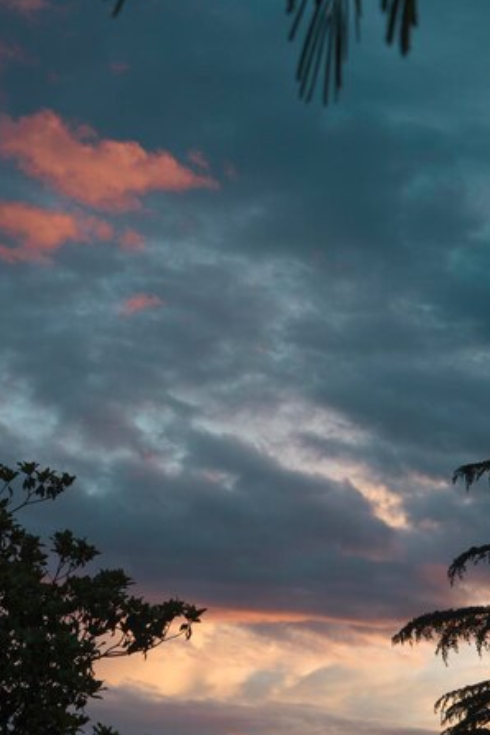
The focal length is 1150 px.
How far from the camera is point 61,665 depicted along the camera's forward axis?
11631 mm

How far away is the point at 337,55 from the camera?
3424mm

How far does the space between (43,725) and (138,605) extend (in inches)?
71.5

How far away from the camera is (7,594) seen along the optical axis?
39.1 ft

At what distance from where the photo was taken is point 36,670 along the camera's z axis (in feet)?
37.9

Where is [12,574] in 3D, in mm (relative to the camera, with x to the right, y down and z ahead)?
(-2444, 2176, 12021)

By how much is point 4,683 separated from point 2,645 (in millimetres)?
401

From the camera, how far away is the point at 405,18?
3104mm

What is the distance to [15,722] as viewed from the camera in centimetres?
1161

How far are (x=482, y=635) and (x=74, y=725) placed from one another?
8.91 meters

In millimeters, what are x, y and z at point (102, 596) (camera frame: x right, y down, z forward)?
(-1563, 2511, 12590)

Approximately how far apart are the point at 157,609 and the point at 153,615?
0.35 feet

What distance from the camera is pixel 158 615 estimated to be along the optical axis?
1286 cm

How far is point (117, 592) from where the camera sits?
12804mm

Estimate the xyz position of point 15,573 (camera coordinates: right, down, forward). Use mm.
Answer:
(-2432, 2180, 12138)

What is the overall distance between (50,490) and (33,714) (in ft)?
10.4

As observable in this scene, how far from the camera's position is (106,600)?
12.6 meters
